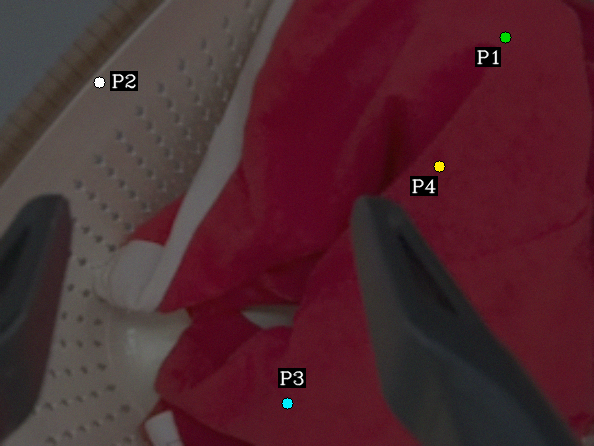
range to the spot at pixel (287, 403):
11.1 in
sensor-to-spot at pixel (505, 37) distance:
9.2 in
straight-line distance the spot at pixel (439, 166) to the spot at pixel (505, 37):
1.8 in
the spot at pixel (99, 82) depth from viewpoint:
9.4 in
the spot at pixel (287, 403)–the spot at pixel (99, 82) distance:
5.6 in
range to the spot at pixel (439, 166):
9.0 in
